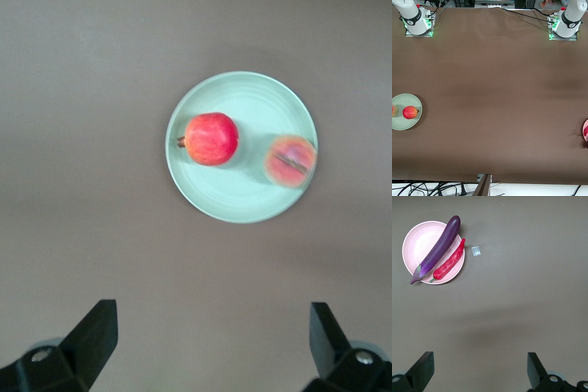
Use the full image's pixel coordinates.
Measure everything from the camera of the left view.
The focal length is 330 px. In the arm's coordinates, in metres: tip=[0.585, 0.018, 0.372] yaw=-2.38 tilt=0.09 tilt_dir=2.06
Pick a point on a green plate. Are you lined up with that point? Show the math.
Green plate: at (245, 188)
Going straight down, the gripper lands at: (234, 180)
Offset right in the picture ≈ 0.017 m
Offset up in the picture ≈ -0.012 m
Picture right, in the arm's axes = (cos(yaw), sin(yaw)) = (cos(-2.38), sin(-2.38)) = (-0.724, -0.690)
Picture up, in the arm's axes = (-sin(yaw), cos(yaw)) = (0.690, -0.724)
Move = offset right · picture right + offset up · picture up = 0.017 · (-0.724, -0.690) + (-0.012) · (0.690, -0.724) = (-0.021, -0.003) m
Target = tip + move = (0.585, 0.018) + (-0.021, -0.003) = (0.564, 0.015) m
Length of the move = √((-0.021)² + (-0.003)²) = 0.021 m
Lined up (within 0.02 m)? 0.021 ≥ 0.02, so no
